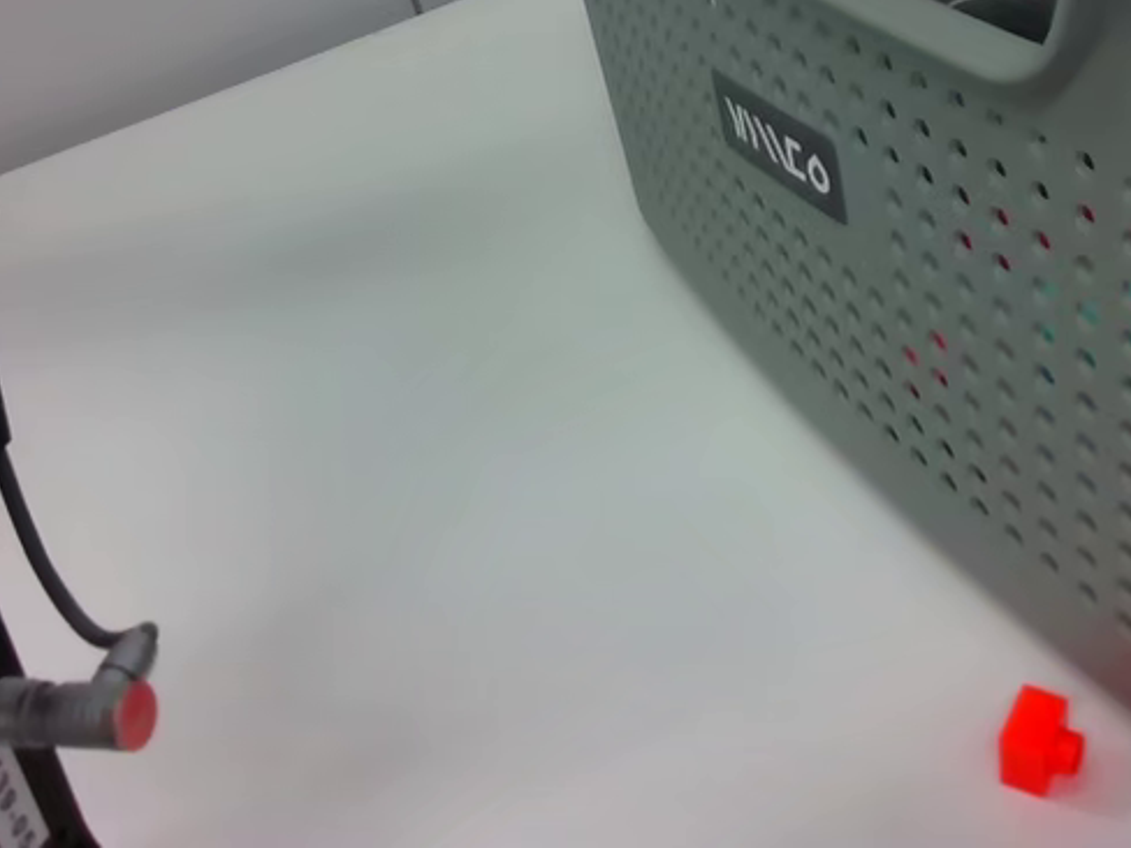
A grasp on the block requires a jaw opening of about 17 millimeters.
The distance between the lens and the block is 285 millimeters.
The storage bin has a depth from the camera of 270 millimeters.
